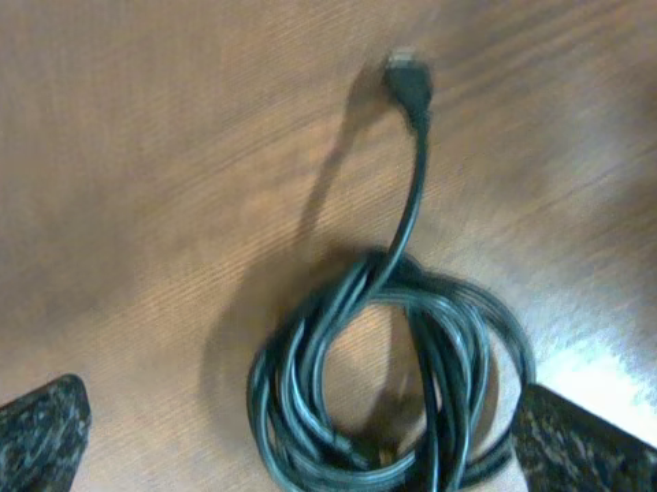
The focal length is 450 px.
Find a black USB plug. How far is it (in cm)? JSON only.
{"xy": [408, 73], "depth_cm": 22.6}
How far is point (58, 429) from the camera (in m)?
0.082
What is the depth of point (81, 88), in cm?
21.5
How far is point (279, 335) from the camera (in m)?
0.211
